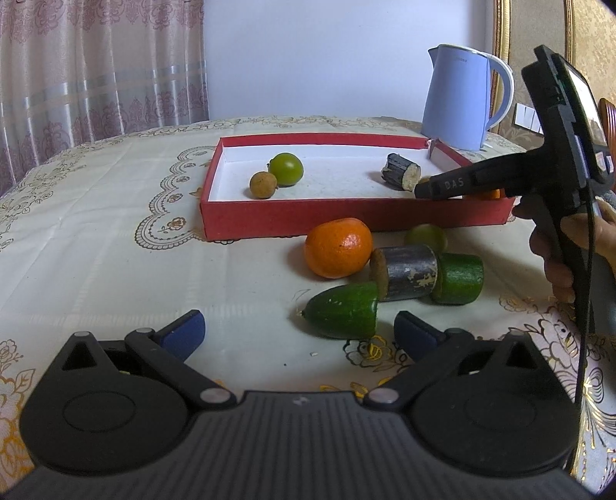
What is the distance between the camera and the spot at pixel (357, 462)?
4.0 cm
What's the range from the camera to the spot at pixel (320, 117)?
65.1 cm
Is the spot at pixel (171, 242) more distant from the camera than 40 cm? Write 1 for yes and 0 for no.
0
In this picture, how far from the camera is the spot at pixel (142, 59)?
78.3 cm
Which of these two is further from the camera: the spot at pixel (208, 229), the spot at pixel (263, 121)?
the spot at pixel (263, 121)
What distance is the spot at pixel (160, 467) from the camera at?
3.5 cm
